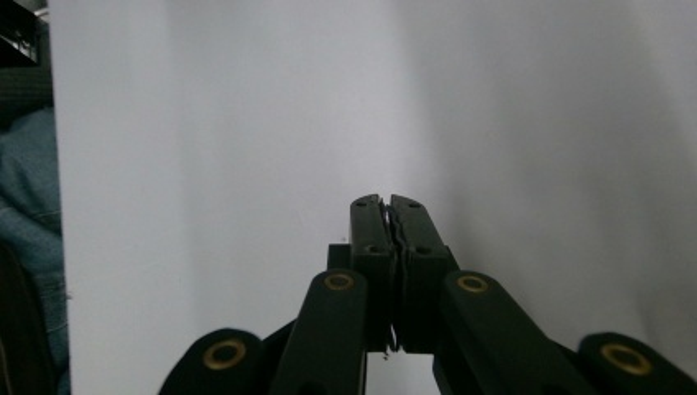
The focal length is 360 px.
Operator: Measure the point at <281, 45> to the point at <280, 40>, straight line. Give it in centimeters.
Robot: 0.3 centimeters.
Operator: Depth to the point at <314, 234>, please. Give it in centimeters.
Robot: 14.4 centimeters.
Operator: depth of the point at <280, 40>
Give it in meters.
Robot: 0.164 meters.
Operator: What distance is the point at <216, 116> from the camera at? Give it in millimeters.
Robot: 165 millimeters.
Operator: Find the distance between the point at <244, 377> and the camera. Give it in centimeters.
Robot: 5.0 centimeters.
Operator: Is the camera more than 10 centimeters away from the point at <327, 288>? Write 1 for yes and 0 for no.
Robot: 0
